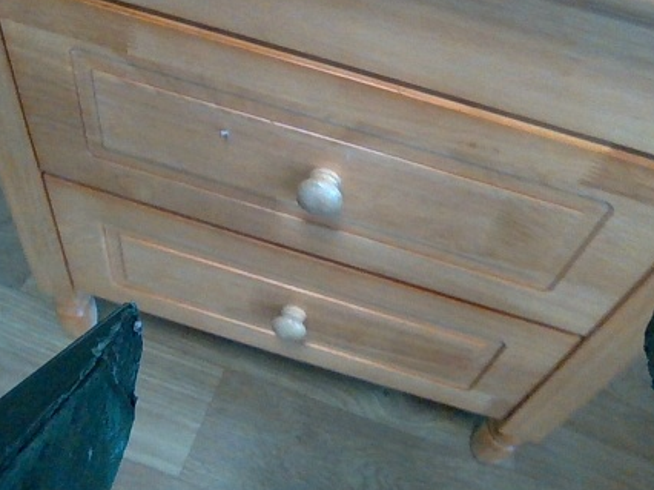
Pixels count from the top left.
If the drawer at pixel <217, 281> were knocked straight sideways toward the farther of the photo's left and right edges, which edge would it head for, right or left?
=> right
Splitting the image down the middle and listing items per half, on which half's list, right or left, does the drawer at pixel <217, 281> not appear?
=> right
